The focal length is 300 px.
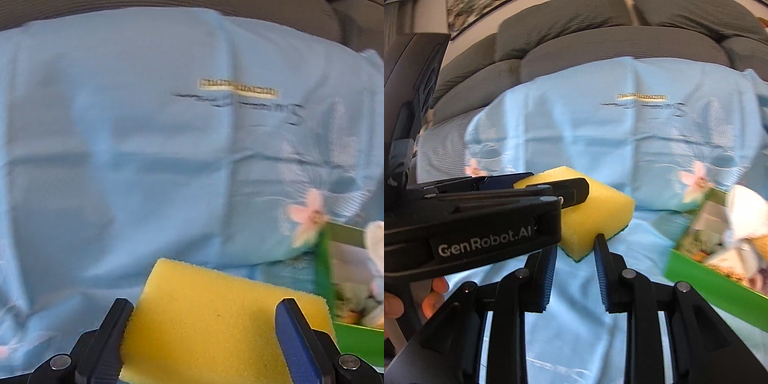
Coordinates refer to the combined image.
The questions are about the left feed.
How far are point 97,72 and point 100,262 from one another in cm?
22.5

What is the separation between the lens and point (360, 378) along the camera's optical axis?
0.194 feet

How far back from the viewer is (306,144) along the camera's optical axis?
1.236ft

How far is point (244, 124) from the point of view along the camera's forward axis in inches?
13.77

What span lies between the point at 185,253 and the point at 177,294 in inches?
9.71

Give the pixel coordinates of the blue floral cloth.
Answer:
(161, 163)

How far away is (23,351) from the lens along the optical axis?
10.15 inches

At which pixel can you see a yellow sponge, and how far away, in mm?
(220, 331), 109 mm

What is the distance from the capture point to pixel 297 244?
1.320 ft

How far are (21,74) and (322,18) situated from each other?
552 mm

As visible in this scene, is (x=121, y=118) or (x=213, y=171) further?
(x=213, y=171)

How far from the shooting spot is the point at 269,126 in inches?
14.15

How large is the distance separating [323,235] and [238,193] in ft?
0.49

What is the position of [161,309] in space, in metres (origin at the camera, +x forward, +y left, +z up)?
(0.111, 0.013, -0.047)

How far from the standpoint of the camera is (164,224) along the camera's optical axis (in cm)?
34.6

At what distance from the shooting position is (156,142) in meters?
0.32

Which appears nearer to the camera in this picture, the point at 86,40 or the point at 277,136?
the point at 86,40

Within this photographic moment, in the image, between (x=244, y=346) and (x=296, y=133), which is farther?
(x=296, y=133)

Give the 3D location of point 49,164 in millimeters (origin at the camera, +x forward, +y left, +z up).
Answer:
(301, 158, 34)
